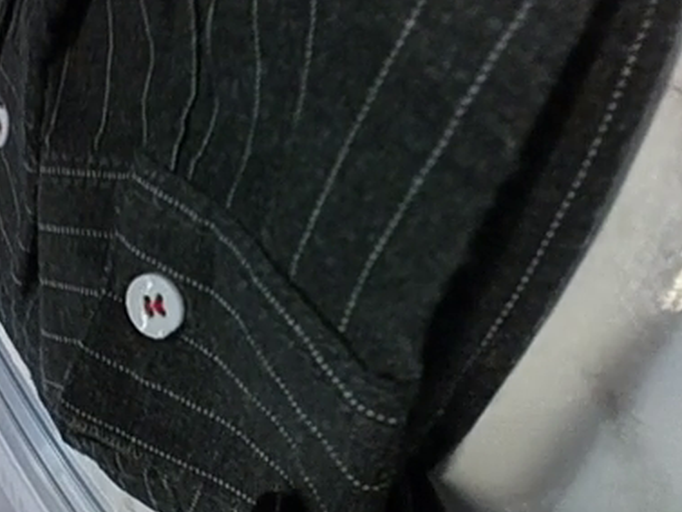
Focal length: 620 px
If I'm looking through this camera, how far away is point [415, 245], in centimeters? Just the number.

7.0

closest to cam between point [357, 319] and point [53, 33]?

point [357, 319]

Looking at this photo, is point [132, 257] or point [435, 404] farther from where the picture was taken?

point [132, 257]

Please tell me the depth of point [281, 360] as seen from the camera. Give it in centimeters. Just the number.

8.7

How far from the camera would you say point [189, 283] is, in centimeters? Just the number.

10.2

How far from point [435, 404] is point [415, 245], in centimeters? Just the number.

2.8

